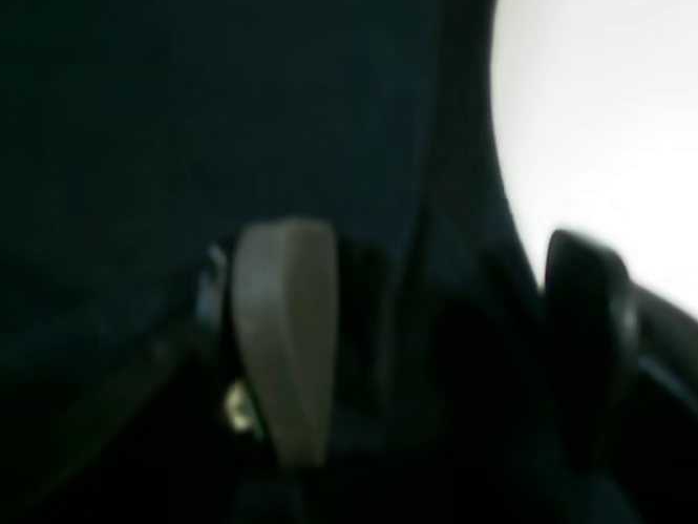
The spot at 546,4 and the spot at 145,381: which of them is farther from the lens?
The spot at 546,4.

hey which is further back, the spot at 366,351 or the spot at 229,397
The spot at 366,351.

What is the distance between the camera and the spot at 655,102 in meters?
0.121 meters.

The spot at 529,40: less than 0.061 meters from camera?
No.

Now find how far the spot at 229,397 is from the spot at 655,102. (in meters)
0.107 meters.

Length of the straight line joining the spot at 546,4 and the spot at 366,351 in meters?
0.086 meters.

